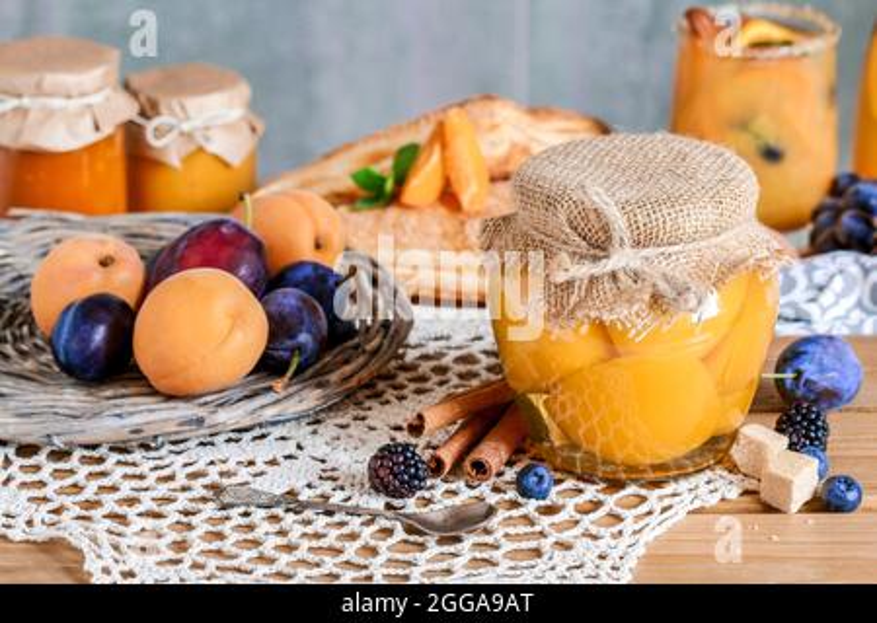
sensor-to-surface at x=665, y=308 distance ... 820 mm
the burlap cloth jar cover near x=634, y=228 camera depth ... 821 mm
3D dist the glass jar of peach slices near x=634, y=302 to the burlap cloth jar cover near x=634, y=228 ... 26 mm
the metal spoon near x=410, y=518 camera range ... 834 mm
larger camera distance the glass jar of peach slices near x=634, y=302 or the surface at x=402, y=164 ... The surface at x=402, y=164
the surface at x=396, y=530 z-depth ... 835 mm
